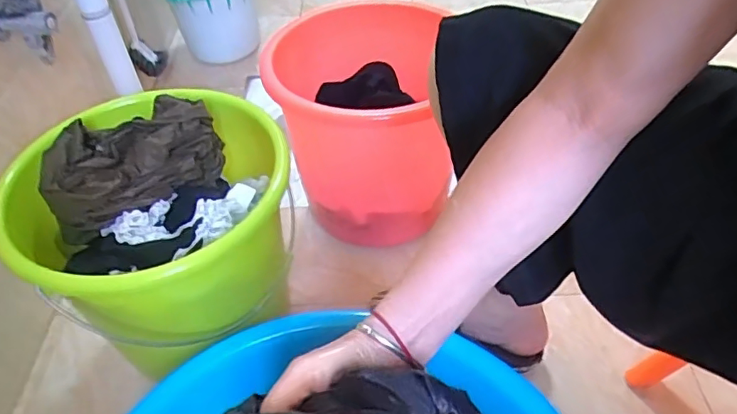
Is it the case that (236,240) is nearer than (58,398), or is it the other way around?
(236,240)

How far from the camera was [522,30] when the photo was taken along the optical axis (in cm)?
45.4

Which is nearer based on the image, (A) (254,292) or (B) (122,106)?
(A) (254,292)

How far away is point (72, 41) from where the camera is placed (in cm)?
90.0

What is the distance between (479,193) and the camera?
1.294 ft

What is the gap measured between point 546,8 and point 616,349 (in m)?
1.02

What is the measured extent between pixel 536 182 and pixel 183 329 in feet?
1.42

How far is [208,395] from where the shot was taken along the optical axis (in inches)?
24.18

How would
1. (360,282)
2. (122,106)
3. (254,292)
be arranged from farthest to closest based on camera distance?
(360,282) > (122,106) > (254,292)

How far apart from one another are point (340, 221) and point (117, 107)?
13.76 inches

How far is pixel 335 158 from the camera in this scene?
0.73 m

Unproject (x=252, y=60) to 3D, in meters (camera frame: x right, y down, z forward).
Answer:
(-0.278, -0.351, 1.307)

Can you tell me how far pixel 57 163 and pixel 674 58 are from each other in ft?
1.95

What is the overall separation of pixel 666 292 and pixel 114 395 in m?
0.68

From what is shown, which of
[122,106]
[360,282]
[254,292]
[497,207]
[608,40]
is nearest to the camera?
[608,40]

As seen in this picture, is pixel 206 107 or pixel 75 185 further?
pixel 206 107

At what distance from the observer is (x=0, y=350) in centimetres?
71.6

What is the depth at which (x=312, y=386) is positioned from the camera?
0.38 meters

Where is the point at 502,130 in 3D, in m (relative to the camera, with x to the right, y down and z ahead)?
(0.098, -0.056, 0.403)

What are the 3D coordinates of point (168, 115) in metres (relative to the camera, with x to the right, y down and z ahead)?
(-0.224, -0.103, 0.615)

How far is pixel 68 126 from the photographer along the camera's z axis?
25.37 inches

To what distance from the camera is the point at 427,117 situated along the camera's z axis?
0.69m

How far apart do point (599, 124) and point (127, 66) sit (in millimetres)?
886
